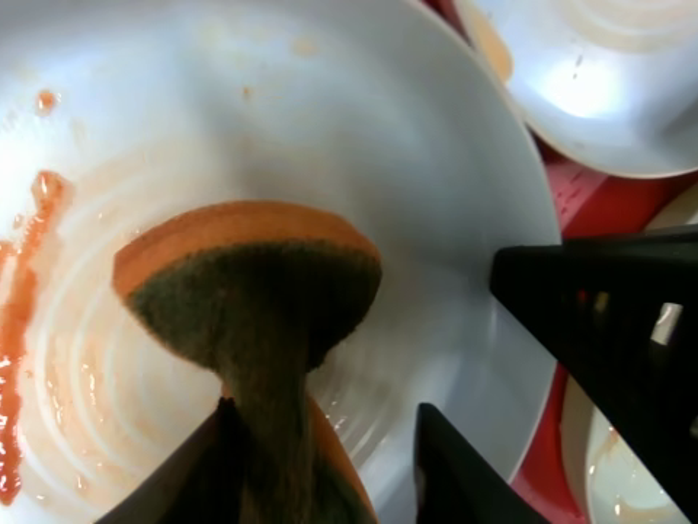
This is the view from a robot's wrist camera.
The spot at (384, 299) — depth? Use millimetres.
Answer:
137 mm
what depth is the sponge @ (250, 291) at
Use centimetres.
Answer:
10.0 cm
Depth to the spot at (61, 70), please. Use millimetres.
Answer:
93 mm
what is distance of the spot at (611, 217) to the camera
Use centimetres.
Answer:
16.9 cm
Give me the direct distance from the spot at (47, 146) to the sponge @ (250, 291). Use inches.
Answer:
2.0 in
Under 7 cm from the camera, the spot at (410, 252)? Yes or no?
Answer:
No
